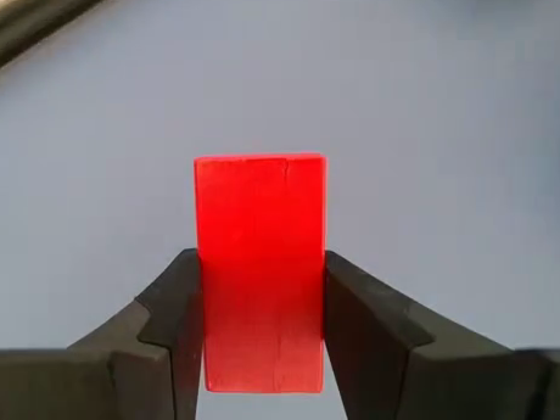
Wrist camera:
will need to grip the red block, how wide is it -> I'd put it at 2.8 cm.
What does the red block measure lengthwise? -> around 5.9 cm
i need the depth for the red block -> Depth: 9.1 cm.
